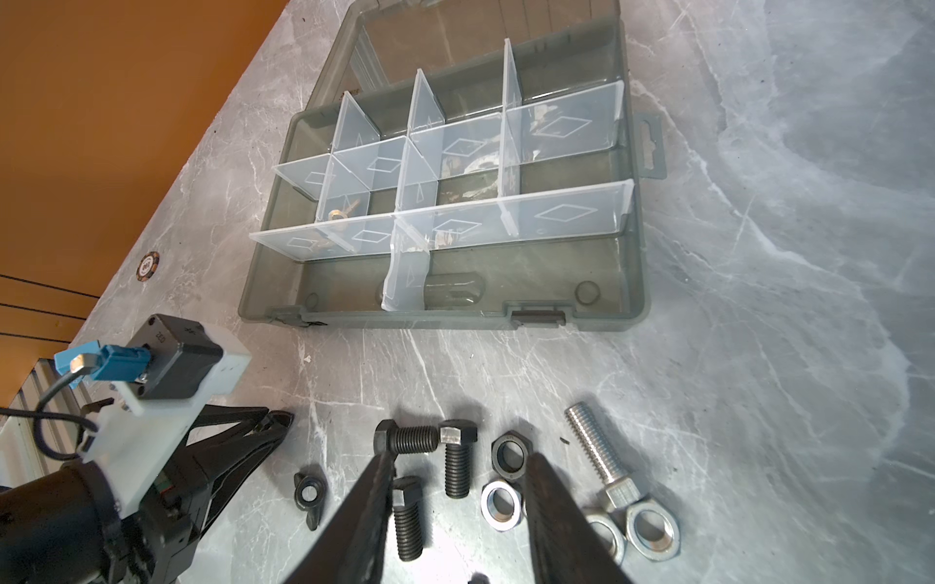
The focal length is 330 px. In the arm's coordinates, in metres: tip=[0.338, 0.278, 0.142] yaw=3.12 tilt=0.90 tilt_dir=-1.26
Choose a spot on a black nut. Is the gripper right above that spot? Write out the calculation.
Black nut: pixel (510, 453)
Going straight down, the gripper lands at: (530, 442)
Gap right in the picture ≈ -0.013 m
Gap up in the picture ≈ -0.006 m
Picture right, in the arm's axes = (cos(yaw), sin(yaw)) = (cos(3.12), sin(3.12)) = (-1.000, 0.022)
Picture up, in the arm's axes = (-sin(yaw), cos(yaw)) = (-0.022, -1.000)
Move = gap right × picture right + gap up × picture up = -0.013 × (-1.000, 0.022) + (-0.006) × (-0.022, -1.000) = (0.013, 0.006) m
Goal = tip + move = (0.338, 0.278) + (0.013, 0.006) = (0.351, 0.284) m
Length of the move = √(0.013² + 0.006²) = 0.014 m
Lined up (within 0.02 m)? 0.014 < 0.02, so yes
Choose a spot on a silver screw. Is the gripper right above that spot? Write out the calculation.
Silver screw: pixel (599, 455)
Going straight down, the gripper lands at: (530, 442)
Gap right in the picture ≈ 0.039 m
Gap up in the picture ≈ -0.005 m
Picture right, in the arm's axes = (cos(yaw), sin(yaw)) = (cos(3.12), sin(3.12)) = (-1.000, 0.022)
Picture up, in the arm's axes = (-sin(yaw), cos(yaw)) = (-0.022, -1.000)
Move = gap right × picture right + gap up × picture up = 0.039 × (-1.000, 0.022) + (-0.005) × (-0.022, -1.000) = (-0.039, 0.006) m
Goal = tip + move = (0.338, 0.278) + (-0.039, 0.006) = (0.299, 0.284) m
Length of the move = √((-0.039)² + 0.006²) = 0.039 m
Lined up (within 0.02 m)? 0.039 ≥ 0.02, so no
